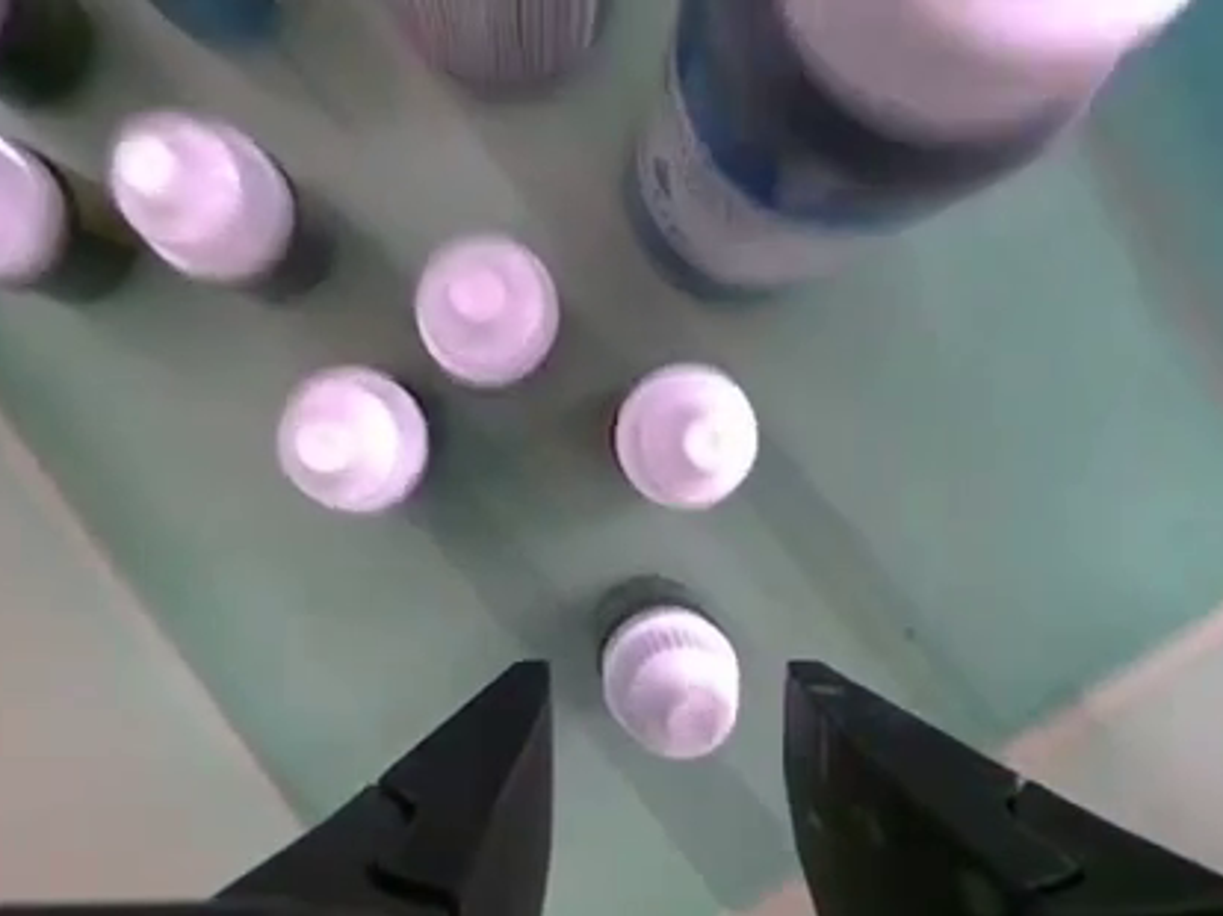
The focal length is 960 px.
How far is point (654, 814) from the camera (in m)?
0.164
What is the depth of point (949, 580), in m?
0.163
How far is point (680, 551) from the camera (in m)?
0.160
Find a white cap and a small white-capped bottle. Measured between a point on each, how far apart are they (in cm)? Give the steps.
White cap: pixel (488, 311), depth ≈ 11.7 cm
Small white-capped bottle: pixel (350, 438), depth ≈ 11.3 cm
Gap in the image plane ≈ 2.3 cm
Depth gap = 11.7 - 11.3 = 0.4 cm
Distance = √(gap in the image plane² + depth gap²) = √(2.3² + 0.4²) = 2.3 cm
